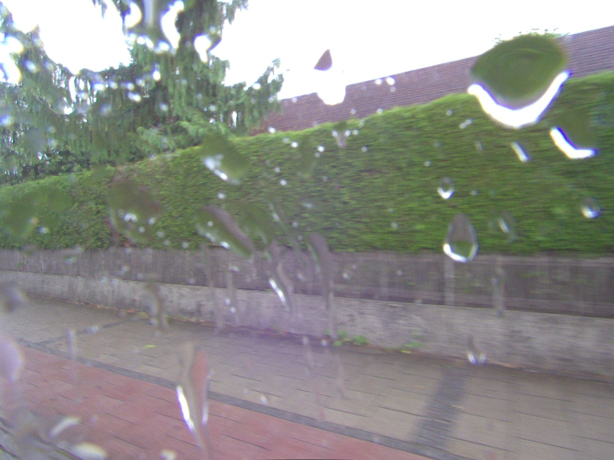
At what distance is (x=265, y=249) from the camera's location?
16.9ft

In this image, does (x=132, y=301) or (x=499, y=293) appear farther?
(x=132, y=301)

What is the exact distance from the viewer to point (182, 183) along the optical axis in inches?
233

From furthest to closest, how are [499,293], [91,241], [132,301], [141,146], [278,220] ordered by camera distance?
[141,146]
[91,241]
[132,301]
[278,220]
[499,293]

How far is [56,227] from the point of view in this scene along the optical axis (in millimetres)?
7943

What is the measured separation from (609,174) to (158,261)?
6.03 m

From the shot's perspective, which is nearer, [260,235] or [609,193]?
[609,193]

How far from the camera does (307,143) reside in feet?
15.7

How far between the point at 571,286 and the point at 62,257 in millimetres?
8926

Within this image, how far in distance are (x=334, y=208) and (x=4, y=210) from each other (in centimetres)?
941

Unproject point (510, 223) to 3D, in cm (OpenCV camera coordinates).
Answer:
(194, -6, 360)

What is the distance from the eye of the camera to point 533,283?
141 inches

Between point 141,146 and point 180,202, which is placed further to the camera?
point 141,146

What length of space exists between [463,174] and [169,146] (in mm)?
5853

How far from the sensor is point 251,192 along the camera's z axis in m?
5.15

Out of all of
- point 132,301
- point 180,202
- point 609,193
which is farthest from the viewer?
point 132,301

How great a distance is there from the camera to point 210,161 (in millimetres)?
5605

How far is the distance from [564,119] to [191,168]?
4.75 m

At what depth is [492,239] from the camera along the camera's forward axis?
3.70 m

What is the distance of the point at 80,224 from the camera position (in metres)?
7.42

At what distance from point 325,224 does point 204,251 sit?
7.11 feet

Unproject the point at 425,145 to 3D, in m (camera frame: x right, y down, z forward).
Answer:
(1.26, -0.86, 4.01)

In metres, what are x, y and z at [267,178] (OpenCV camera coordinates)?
(-0.53, -0.66, 5.02)
